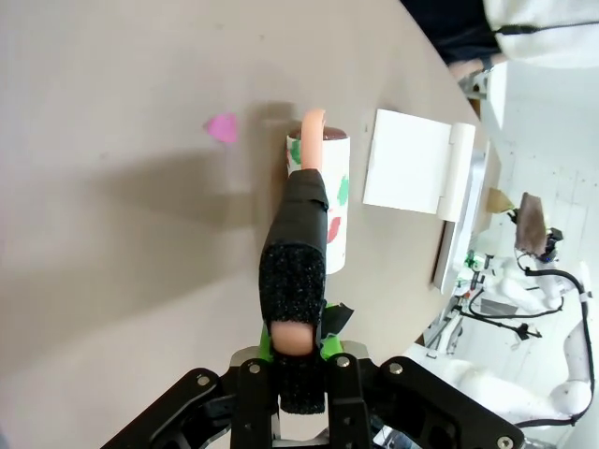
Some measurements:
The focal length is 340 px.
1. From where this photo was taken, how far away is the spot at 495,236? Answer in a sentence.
Seen from the camera, the spot at 495,236 lies at a depth of 337.7 cm.
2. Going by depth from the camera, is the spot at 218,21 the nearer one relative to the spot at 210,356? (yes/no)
Yes
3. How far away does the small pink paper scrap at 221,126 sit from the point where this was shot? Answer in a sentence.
The photo places the small pink paper scrap at 221,126 at a depth of 18.7 cm.
